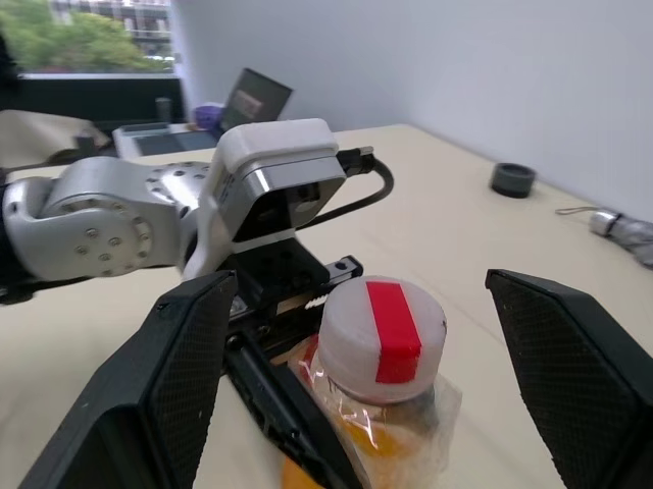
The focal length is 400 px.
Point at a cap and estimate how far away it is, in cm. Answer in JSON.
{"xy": [382, 330], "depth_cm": 11.3}
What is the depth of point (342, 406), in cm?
12.4
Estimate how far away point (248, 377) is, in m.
0.15
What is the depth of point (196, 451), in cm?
7.2
